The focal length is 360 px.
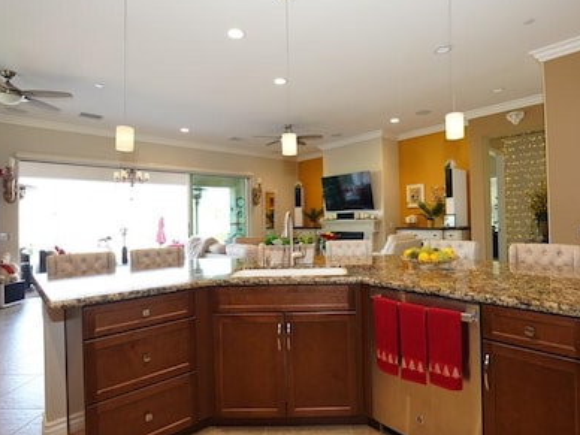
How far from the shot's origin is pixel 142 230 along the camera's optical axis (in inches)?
348

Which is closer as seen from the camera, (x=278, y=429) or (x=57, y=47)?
(x=278, y=429)

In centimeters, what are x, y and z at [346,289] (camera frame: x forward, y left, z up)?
(215, -35, -43)

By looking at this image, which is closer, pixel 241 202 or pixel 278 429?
pixel 278 429

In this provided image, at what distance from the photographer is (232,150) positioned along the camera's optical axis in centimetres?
914

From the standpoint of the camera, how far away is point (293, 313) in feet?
7.16

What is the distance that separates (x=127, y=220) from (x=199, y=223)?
1.54 meters

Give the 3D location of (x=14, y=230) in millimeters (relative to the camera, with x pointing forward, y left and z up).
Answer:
(6452, 4534, -225)

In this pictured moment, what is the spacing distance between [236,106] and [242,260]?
3553mm

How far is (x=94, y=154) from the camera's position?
7.28 meters

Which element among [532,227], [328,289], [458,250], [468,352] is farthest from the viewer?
[532,227]

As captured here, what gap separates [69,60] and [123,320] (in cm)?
357

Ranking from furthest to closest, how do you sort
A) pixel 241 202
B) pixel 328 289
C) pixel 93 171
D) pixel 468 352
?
pixel 241 202
pixel 93 171
pixel 328 289
pixel 468 352

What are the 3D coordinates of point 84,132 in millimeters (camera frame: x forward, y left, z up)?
(7152, 3799, 1599)

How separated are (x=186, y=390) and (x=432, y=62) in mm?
4088

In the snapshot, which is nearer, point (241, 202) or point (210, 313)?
point (210, 313)

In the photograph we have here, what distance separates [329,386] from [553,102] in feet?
12.2

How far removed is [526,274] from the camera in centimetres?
201

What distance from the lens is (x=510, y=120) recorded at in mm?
5457

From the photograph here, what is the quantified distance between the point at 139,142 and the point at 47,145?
161 cm

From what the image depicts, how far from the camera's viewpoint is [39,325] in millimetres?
4854

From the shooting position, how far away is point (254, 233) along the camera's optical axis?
30.8ft

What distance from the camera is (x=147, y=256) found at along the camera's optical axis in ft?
10.8
